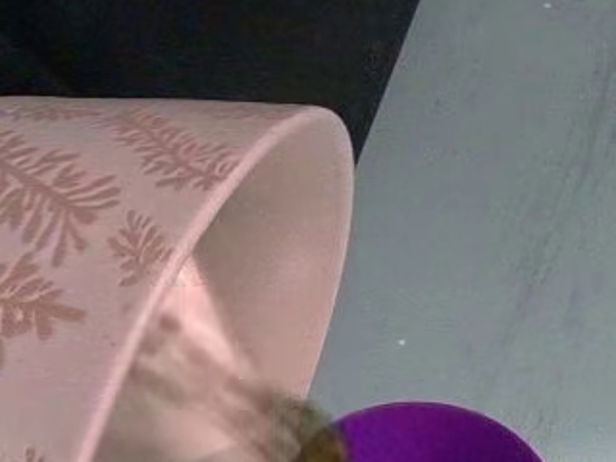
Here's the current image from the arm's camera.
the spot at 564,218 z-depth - 30.7 in.
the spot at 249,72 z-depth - 12.3 in.
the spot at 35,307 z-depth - 4.4 in.
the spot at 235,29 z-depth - 11.3 in.
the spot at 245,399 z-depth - 8.8 in.
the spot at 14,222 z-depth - 4.8 in.
